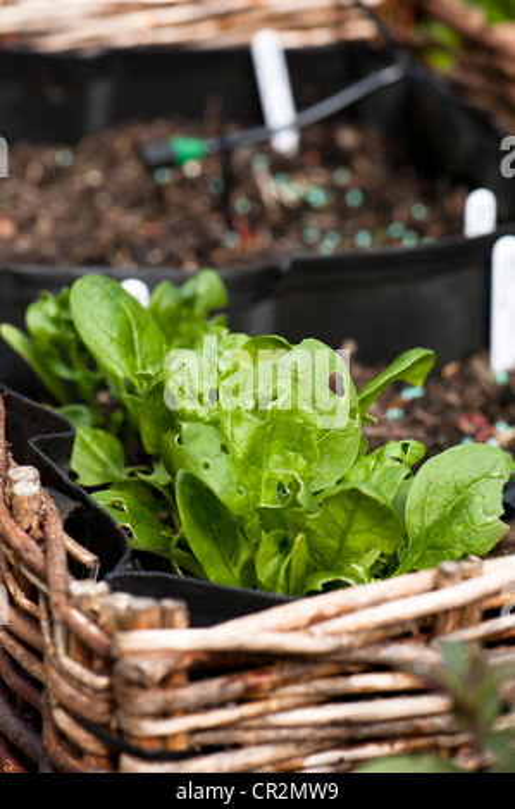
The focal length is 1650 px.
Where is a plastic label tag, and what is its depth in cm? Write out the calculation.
Location: (274, 90)
Endpoints: (262, 30), (288, 155)
Span in the image = √((288 − 262)² + (155 − 30)²) = 128 px
Actual span ≈ 9.5 cm
Distance from the camera = focal length × actual span ÷ span in the image = 1650 × 9.5 ÷ 128 = 122.5 cm
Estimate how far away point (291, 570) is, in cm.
62.9
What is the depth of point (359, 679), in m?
0.591
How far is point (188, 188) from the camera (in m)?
1.135
